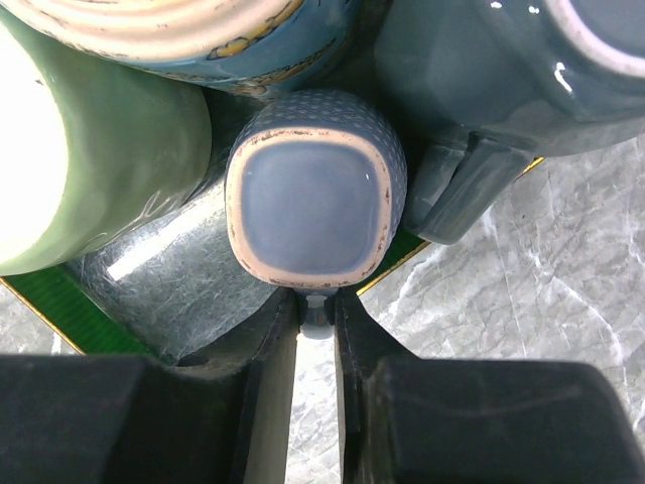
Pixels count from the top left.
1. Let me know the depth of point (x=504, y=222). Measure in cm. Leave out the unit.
19.3
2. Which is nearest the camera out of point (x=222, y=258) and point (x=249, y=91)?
point (x=249, y=91)
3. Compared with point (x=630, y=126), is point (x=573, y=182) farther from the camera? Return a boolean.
true
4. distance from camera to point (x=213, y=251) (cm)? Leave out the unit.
20.1
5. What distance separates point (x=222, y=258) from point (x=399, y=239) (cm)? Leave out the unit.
9.0
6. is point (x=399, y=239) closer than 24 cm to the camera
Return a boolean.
true
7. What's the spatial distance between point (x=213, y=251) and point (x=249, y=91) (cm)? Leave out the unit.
9.2
